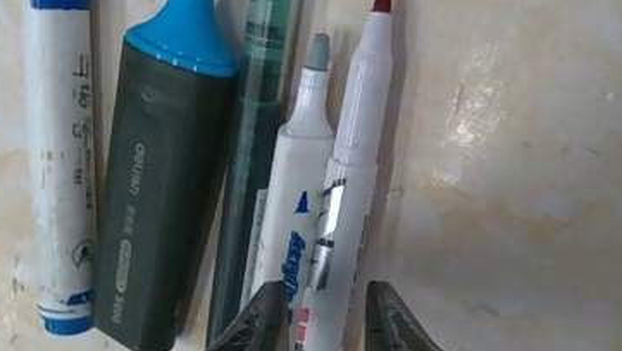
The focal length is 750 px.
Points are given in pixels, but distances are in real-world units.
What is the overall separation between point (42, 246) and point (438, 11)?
111mm

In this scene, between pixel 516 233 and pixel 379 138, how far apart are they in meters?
0.032

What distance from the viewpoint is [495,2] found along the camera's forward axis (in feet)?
0.441

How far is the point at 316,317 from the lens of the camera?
0.512 ft

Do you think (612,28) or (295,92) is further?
(295,92)

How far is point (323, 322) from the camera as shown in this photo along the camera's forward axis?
0.513 feet

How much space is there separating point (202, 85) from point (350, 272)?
0.049 metres

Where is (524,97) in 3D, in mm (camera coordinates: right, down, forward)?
(39, -14, 135)

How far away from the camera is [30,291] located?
213 mm

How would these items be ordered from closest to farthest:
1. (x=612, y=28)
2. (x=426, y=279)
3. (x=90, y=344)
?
(x=612, y=28) < (x=426, y=279) < (x=90, y=344)

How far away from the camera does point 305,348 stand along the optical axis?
0.159m

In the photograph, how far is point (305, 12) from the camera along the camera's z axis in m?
0.153

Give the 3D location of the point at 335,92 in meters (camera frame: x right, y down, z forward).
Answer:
(0.005, -0.017, 0.154)

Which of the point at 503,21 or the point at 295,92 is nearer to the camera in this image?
the point at 503,21

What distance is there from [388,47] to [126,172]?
2.55 inches

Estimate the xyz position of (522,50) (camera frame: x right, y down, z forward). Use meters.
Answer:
(0.038, -0.023, 0.134)

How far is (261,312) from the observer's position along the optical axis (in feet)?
0.398

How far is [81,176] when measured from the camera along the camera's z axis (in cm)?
18.2

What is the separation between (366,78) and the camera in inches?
5.65

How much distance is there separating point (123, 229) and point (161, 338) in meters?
0.028

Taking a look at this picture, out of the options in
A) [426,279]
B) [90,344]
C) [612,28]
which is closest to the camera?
[612,28]

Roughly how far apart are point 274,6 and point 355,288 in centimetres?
6.1

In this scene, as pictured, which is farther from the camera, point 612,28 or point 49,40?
point 49,40
